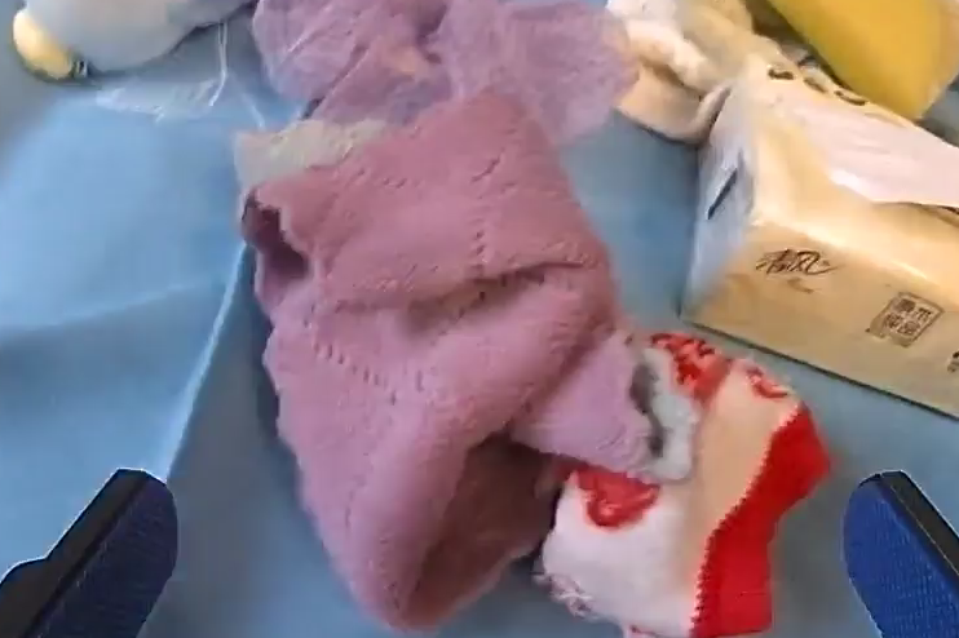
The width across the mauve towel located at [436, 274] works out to 7.4 centimeters.
